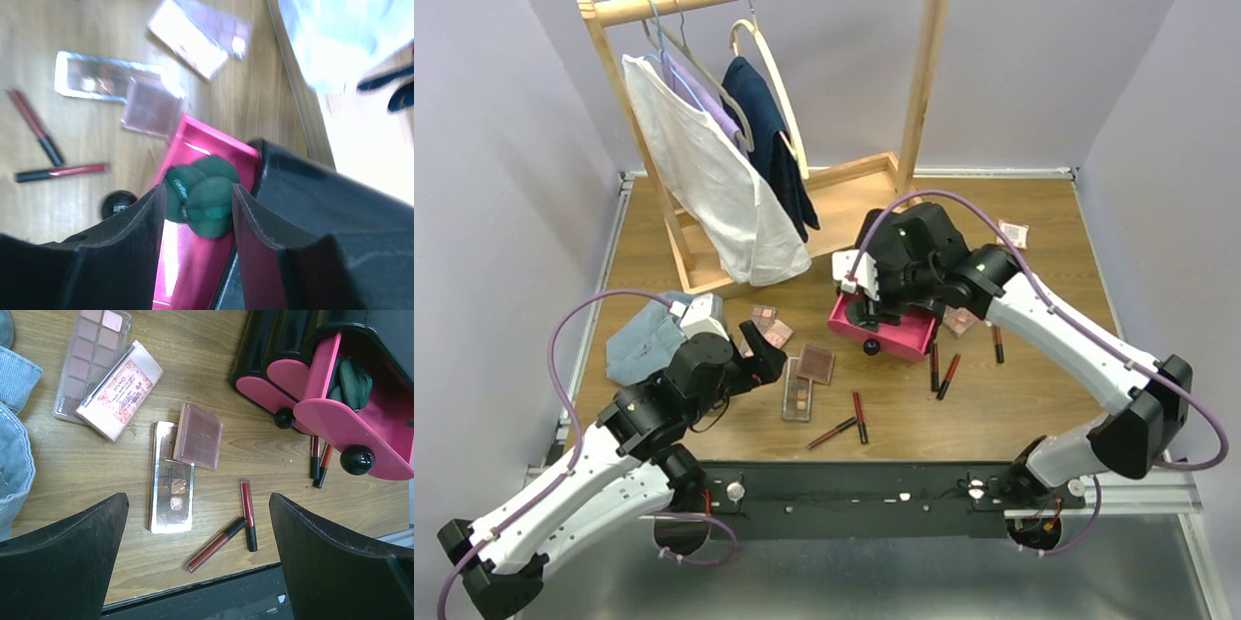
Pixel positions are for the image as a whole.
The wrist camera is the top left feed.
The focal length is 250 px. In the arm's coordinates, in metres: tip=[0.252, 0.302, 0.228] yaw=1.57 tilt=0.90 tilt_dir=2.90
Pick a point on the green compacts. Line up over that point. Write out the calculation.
Green compacts: at (205, 194)
Spot straight below the gripper: (180, 180)
Offset right in the image ≈ 0.019 m
Offset up in the image ≈ -0.012 m
Image right, in the arm's axes = (cos(yaw), sin(yaw)) = (cos(1.57), sin(1.57)) = (0.001, 1.000)
Image up, in the arm's axes = (-sin(yaw), cos(yaw)) = (-1.000, 0.001)
Move = offset right × image right + offset up × image up = 0.019 × (0.001, 1.000) + (-0.012) × (-1.000, 0.001) = (0.012, 0.019) m
Goal = tip + move = (0.252, 0.302) + (0.012, 0.019) = (0.264, 0.321) m
Length of the move = √(0.012² + 0.019²) = 0.022 m
Lined up already (within 0.02 m)? 0.022 ≥ 0.02, so no
